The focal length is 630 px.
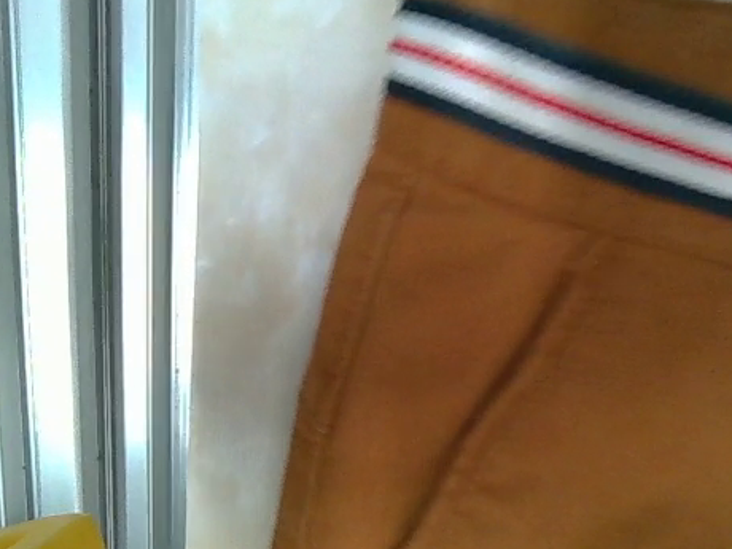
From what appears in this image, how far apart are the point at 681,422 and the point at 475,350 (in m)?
0.055

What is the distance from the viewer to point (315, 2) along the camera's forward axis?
13.7cm

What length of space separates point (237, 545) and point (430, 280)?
84 millimetres

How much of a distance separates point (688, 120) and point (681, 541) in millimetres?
106

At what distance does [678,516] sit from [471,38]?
0.127 metres

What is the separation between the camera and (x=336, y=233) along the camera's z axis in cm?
14.5

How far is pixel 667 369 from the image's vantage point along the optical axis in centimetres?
14.6

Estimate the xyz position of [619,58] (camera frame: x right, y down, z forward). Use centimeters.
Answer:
(5.6, -4.8, 13.8)

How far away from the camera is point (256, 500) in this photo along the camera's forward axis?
0.156 meters

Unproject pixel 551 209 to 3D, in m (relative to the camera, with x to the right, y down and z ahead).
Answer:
(0.043, -0.015, 0.144)

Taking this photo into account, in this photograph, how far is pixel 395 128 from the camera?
14.2 cm

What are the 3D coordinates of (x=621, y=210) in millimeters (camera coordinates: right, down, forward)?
(60, -15, 144)

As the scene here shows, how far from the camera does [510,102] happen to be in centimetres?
14.0

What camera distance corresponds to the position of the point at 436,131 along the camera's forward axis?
142 millimetres

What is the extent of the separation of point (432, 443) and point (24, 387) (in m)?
0.097

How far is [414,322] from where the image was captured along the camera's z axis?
14.8 centimetres

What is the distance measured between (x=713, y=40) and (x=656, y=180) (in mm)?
32

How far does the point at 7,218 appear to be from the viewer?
140 millimetres
